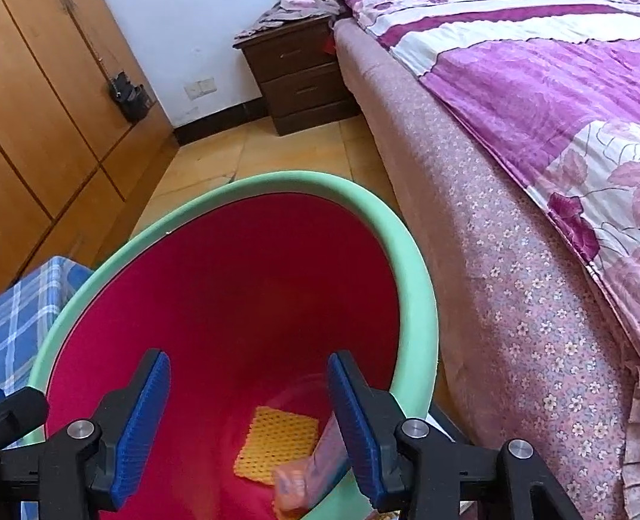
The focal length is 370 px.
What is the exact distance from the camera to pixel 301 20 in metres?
1.387

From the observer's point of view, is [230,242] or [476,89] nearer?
[230,242]

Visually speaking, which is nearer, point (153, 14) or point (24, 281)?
point (24, 281)

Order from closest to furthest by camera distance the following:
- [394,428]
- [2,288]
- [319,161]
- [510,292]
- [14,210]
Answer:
[394,428], [510,292], [2,288], [14,210], [319,161]

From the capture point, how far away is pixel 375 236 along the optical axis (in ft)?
0.574

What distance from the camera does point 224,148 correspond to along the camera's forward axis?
6.044 ft

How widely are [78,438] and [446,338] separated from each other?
0.446 meters

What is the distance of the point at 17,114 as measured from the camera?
2.774ft

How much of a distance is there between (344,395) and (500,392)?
25.3cm

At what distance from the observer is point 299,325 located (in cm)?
32.5

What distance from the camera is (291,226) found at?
9.80 inches

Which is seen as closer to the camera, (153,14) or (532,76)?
(532,76)

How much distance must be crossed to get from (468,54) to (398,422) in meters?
0.673

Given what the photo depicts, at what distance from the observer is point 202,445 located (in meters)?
0.316

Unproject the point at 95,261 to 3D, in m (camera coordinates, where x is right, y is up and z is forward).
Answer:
(-0.826, -0.004, 1.184)

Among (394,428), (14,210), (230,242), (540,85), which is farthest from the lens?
(14,210)

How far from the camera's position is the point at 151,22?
1548mm

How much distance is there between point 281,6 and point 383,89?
3.650 ft

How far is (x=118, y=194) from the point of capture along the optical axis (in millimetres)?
1389

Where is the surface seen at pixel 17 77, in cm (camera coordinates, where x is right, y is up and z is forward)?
(-100.8, 65.4, 83.6)

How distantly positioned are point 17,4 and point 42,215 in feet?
2.966

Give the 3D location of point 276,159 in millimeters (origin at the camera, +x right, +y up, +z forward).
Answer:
(-184, 445, 1588)

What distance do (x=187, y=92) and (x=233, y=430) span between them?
2011 mm
